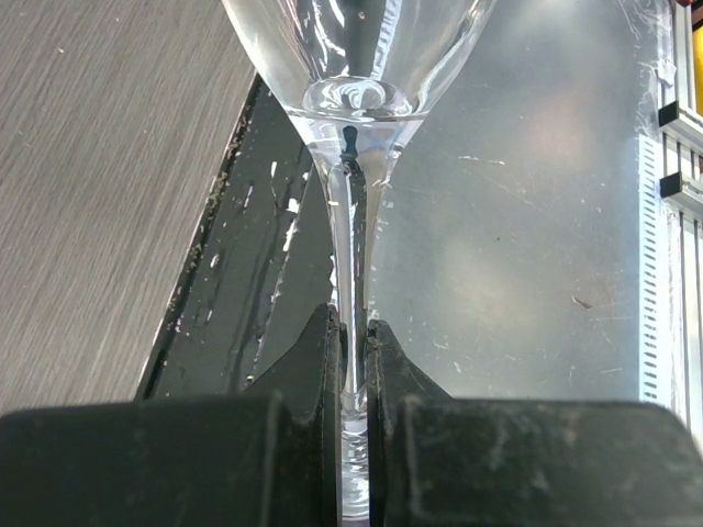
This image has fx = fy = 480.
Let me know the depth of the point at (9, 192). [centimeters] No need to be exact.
Approximately 31 centimeters.
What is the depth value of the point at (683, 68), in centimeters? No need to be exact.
Approximately 70 centimeters.
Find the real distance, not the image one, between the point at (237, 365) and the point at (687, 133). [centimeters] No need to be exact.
Approximately 67 centimeters.
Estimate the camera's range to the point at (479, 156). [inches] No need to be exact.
Approximately 19 inches.
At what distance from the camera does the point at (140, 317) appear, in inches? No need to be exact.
Approximately 13 inches.
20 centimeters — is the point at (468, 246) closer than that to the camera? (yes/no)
No.
